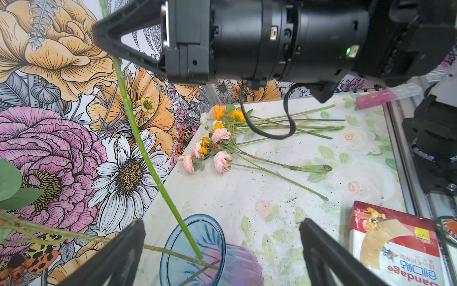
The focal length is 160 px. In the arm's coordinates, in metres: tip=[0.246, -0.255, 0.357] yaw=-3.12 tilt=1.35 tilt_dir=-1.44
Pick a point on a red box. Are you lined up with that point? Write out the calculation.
Red box: pixel (395, 247)
Going straight down, the gripper lands: below the image
Error right in the image ~ 0.180 m
Error up in the image ~ 0.052 m
Image right, in the arm's axes = (cos(yaw), sin(yaw)) = (cos(-3.12), sin(-3.12)) = (-1.000, -0.022)
Image up, in the arm's axes = (-sin(yaw), cos(yaw)) = (0.022, -1.000)
Move = error right * image right + error up * image up = 0.180 * (-1.000, -0.022) + 0.052 * (0.022, -1.000) = (-0.179, -0.056) m
New position = tip + move = (0.246, -0.255) + (-0.179, -0.056) = (0.067, -0.311) m
Distance to move = sqrt((-0.179)**2 + (-0.056)**2) = 0.188 m
Lined up (within 0.02 m)? 0.188 >= 0.02, so no
